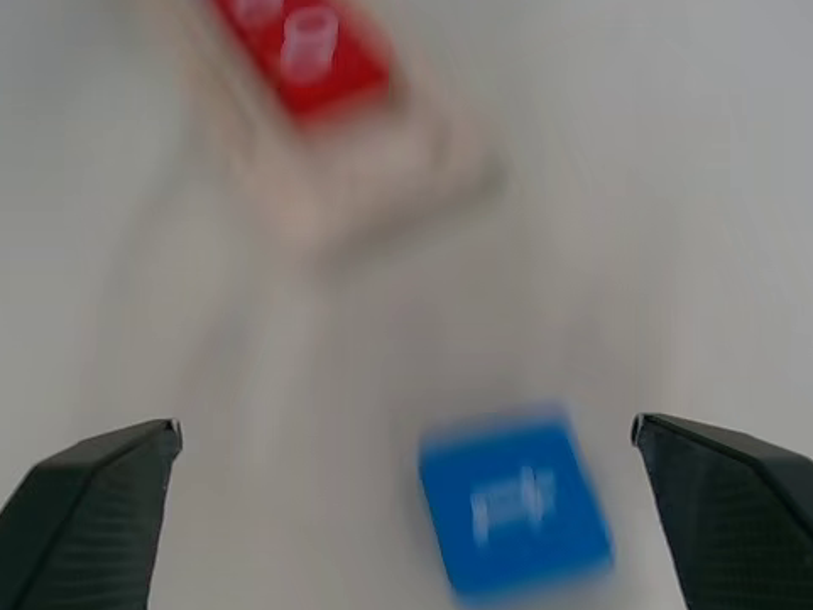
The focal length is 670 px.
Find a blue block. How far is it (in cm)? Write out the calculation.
Location: (514, 507)
Edge pixels: (435, 524), (587, 483)
Span in pixels = √((587 − 435)² + (524 − 483)²) = 157 px
Actual span ≈ 3.3 cm
Distance = focal length × actual span / span in pixels = 670 × 3.3 / 157 = 14.1 cm
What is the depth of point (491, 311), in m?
0.18
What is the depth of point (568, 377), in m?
0.17
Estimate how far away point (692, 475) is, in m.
0.09
